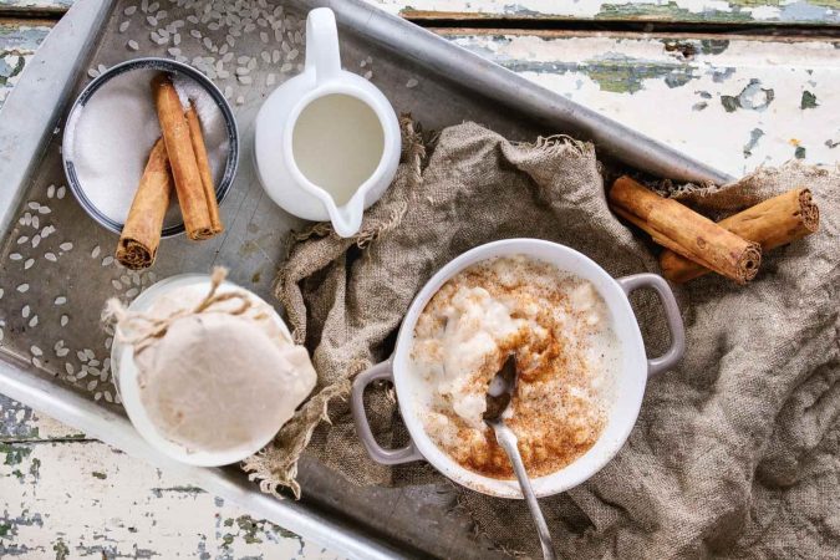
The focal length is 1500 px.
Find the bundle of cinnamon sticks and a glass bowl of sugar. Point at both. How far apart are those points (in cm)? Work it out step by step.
Bundle of cinnamon sticks: pixel (711, 237), depth ≈ 75.1 cm
Glass bowl of sugar: pixel (133, 135), depth ≈ 74.9 cm
Gap across the image ≈ 29.3 cm
Depth gap = 75.1 - 74.9 = 0.2 cm
Distance = √(gap across the image² + depth gap²) = √(29.3² + 0.2²) = 29.3 cm
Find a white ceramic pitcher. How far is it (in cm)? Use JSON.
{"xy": [289, 115], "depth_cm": 71.9}
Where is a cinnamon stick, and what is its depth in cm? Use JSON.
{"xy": [182, 159], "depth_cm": 72.7}
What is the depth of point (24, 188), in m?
0.76
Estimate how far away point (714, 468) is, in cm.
75.8
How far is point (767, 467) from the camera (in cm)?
77.7
